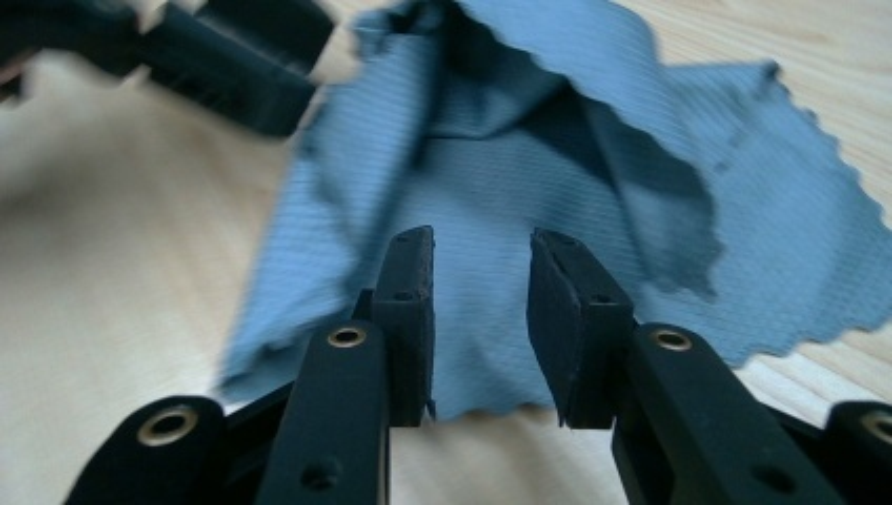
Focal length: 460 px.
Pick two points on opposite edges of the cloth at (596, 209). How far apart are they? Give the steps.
Real size ~ 19.4 cm
Edge pixels: (278, 209), (880, 209)
Size in the image = 880 - 278 = 602 px
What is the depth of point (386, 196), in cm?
15.5
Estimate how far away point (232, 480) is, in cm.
6.0
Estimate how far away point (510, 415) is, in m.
0.125
